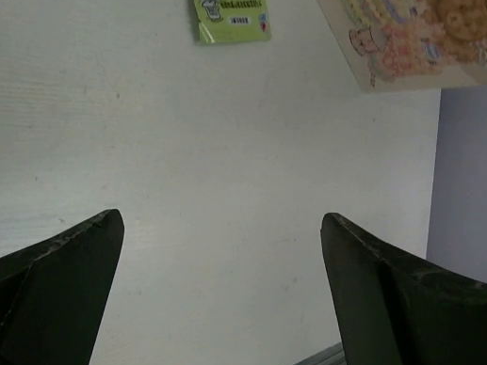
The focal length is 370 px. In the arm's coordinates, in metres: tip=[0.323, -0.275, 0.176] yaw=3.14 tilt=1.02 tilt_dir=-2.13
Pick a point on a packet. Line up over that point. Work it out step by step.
Packet: pixel (231, 5)
Spot straight below the gripper: (85, 188)
Error right in the image ≈ 0.129 m
Error up in the image ≈ 0.158 m
Image right, in the arm's axes = (cos(yaw), sin(yaw)) = (cos(3.14), sin(3.14)) = (-1.000, 0.002)
Image up, in the arm's axes = (-sin(yaw), cos(yaw)) = (-0.002, -1.000)
Move = error right × image right + error up × image up = 0.129 × (-1.000, 0.002) + 0.158 × (-0.002, -1.000) = (-0.129, -0.158) m
Target = tip + move = (0.323, -0.275) + (-0.129, -0.158) = (0.194, -0.433) m
Distance to move = √((-0.129)² + (-0.158)²) = 0.204 m
Lined up before the move (within 0.02 m)? 0.204 ≥ 0.02, so no
